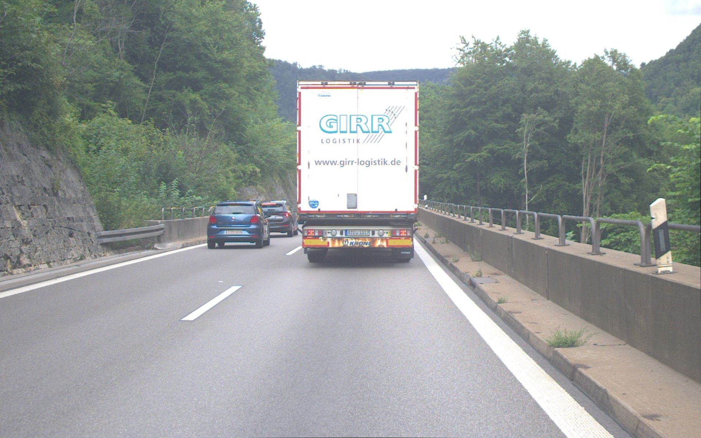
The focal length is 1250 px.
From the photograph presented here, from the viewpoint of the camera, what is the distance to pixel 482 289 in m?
20.6

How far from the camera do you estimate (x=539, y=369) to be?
1125 centimetres

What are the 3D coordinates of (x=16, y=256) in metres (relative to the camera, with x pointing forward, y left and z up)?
(24.19, 6.40, -0.81)

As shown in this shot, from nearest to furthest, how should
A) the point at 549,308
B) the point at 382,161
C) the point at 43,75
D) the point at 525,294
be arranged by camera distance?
the point at 549,308, the point at 525,294, the point at 382,161, the point at 43,75

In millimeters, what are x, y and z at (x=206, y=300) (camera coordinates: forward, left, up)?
(18405, 2078, -1254)

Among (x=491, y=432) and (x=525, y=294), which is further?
(x=525, y=294)

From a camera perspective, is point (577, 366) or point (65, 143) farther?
point (65, 143)

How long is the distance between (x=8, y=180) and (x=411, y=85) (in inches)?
332

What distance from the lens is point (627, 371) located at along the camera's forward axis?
10.1 metres

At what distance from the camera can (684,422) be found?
7.89 meters

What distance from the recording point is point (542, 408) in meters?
9.17

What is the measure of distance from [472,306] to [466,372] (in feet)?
21.8

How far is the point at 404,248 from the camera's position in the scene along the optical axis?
84.6 feet

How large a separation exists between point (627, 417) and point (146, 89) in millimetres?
72148

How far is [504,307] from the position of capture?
1692 centimetres

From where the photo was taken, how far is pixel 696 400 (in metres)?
8.57

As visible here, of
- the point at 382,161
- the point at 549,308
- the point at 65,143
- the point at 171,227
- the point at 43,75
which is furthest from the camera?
the point at 171,227

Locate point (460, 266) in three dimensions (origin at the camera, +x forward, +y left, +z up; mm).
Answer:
(26110, -2349, -1071)

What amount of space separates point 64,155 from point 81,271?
6310 mm

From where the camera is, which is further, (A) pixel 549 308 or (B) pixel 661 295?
(A) pixel 549 308

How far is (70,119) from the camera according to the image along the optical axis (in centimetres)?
3180

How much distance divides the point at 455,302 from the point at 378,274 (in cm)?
661

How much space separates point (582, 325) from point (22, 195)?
15.6 metres
